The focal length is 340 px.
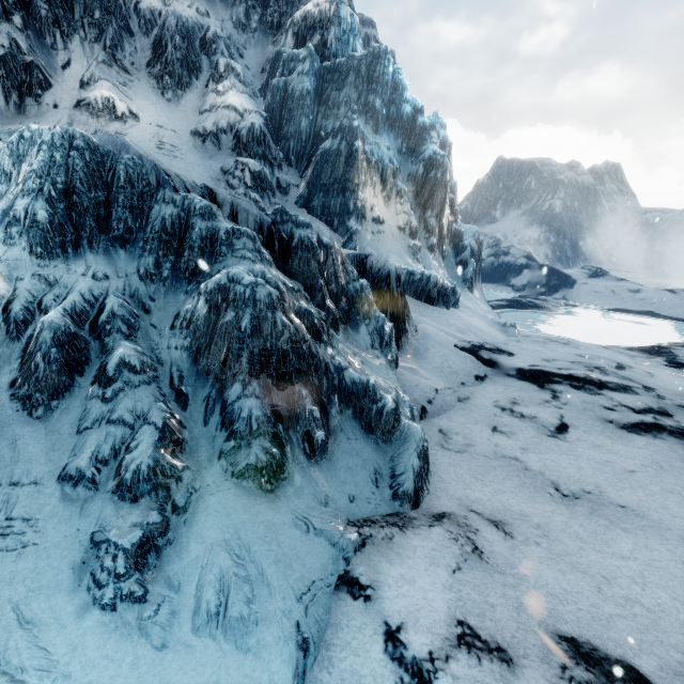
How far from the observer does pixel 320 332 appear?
605 cm

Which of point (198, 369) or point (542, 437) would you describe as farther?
point (542, 437)

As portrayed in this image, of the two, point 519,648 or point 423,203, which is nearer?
point 519,648

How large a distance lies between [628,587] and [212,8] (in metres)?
34.1

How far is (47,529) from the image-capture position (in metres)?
3.11

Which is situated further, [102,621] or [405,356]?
[405,356]

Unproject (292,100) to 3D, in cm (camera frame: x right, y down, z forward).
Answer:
(-267, -1293, 1834)

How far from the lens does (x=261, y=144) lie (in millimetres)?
16594

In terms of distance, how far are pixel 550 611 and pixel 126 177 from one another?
841 centimetres

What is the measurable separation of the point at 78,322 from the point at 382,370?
5.48 meters

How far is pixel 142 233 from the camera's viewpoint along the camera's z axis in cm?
563

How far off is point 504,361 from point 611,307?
36.0m

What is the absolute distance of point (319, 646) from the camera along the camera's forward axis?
3.22 m

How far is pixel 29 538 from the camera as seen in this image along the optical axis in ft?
9.93

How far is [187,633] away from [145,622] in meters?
0.36

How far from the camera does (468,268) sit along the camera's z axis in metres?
21.5

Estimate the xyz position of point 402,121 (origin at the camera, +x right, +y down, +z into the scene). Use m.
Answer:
(3.55, -12.98, 20.11)

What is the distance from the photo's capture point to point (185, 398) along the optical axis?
4523 mm

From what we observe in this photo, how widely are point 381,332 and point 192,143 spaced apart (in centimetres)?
1427

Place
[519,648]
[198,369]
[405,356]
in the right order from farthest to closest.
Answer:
[405,356] → [198,369] → [519,648]

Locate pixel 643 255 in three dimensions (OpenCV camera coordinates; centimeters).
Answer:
(7007, -1997, 7938)

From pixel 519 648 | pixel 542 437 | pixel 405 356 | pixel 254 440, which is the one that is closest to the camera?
pixel 519 648

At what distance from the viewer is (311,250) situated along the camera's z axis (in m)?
7.53
